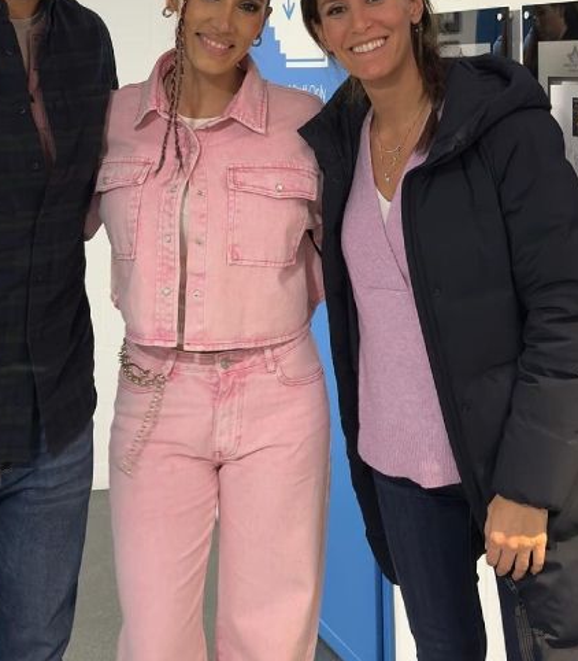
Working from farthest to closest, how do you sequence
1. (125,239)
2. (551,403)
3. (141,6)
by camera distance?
(141,6) > (125,239) > (551,403)

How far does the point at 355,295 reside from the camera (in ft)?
6.61

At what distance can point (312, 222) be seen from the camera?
212cm

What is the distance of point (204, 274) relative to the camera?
2.00 m

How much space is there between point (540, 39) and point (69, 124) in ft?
2.77

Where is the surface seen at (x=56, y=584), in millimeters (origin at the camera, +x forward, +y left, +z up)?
(2058, 390, -426)

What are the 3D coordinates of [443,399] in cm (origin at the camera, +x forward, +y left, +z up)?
(185, -23, -10)

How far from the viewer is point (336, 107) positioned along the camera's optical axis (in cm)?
206

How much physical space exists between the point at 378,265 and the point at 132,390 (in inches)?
18.3

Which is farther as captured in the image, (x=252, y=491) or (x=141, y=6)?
(x=141, y=6)

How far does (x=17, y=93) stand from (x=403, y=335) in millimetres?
716

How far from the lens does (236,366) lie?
2.00 meters

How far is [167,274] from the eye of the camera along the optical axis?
6.58ft

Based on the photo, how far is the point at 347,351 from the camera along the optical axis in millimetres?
2064

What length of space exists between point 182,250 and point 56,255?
0.21 m

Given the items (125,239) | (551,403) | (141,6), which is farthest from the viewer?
(141,6)

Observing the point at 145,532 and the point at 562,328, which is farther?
the point at 145,532

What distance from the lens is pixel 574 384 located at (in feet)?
5.67

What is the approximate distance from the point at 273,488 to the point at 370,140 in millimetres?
600

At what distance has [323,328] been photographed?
3294 millimetres

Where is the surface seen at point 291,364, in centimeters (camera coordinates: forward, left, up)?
(203, 0, -6)

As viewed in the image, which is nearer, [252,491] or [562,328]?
[562,328]

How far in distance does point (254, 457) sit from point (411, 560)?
1.02ft
